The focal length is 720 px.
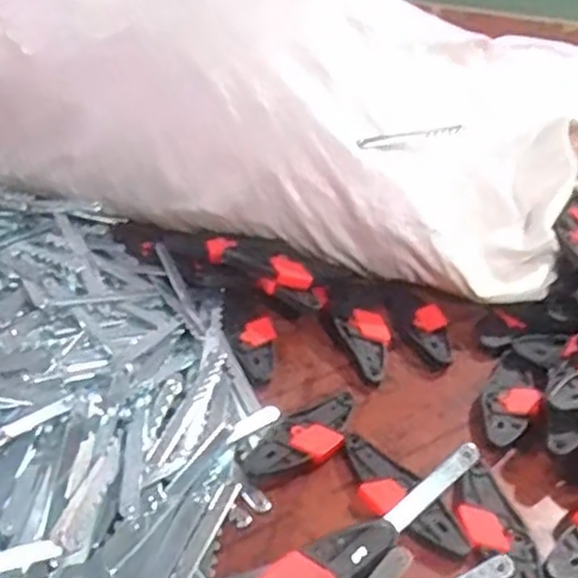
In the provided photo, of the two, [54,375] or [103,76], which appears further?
[103,76]

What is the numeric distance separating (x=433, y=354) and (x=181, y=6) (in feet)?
1.39

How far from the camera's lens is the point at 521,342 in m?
0.70

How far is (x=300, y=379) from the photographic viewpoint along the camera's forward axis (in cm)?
64.8

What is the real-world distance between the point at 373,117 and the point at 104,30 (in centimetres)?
28.9

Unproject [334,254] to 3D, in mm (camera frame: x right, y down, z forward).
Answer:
(45, -35, 735)

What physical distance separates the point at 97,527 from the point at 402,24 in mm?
623

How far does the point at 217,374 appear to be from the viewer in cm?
62.3

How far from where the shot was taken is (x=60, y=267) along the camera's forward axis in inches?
26.32

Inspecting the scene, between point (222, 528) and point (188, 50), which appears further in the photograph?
point (188, 50)

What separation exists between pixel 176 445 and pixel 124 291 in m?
0.19

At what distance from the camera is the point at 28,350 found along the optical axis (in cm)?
57.4

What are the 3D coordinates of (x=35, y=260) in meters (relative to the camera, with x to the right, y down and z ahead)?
(-0.240, -0.027, 0.674)

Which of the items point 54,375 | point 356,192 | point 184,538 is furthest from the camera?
point 356,192

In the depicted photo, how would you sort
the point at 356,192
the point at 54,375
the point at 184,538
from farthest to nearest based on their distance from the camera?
the point at 356,192, the point at 54,375, the point at 184,538

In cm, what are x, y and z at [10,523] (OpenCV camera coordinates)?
(-18.3, 15.4, 46.7)

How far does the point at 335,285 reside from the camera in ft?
2.38

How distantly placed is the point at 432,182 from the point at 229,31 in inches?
9.96

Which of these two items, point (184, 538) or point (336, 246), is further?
point (336, 246)

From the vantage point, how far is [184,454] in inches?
21.49

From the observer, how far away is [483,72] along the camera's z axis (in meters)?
0.83

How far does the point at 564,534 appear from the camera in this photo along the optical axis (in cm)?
53.3

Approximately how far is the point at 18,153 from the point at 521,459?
1.903 ft
